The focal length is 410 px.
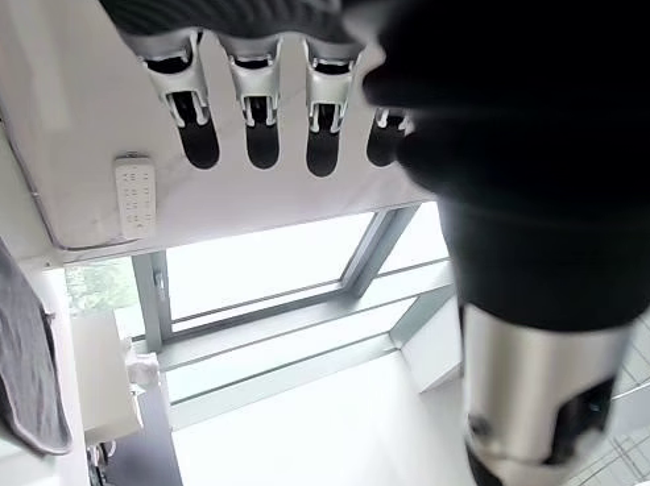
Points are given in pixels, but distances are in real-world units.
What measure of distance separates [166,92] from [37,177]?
2.424ft

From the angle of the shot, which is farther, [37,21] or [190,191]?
[190,191]

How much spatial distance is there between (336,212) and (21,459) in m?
0.886

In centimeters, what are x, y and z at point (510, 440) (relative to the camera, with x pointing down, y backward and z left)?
(3.4, -7.0, -3.2)

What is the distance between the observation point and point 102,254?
0.929 m

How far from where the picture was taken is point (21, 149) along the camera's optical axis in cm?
66.7

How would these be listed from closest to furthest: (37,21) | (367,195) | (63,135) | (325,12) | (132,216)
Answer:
(325,12), (37,21), (63,135), (132,216), (367,195)

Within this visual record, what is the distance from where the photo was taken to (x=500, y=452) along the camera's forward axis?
72 mm

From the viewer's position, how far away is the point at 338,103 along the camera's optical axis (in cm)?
14.7

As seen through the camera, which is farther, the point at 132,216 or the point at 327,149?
the point at 132,216

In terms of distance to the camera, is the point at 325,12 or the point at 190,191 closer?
the point at 325,12

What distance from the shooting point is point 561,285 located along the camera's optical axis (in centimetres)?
5.3

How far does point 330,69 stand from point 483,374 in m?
0.100

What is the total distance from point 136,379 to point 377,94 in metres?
1.114

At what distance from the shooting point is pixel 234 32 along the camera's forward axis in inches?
3.12

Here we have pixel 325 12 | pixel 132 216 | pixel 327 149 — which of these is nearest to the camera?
pixel 325 12

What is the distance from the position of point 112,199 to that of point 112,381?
0.416m

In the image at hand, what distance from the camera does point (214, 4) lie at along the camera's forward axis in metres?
0.072

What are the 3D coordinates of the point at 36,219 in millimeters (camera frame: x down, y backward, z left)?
(-41, -707, 499)

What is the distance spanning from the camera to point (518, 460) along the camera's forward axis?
7.0 cm

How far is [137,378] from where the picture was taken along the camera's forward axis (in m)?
1.005

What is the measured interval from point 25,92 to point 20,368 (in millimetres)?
415

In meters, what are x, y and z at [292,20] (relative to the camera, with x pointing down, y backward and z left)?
(-0.040, -0.075, 0.006)
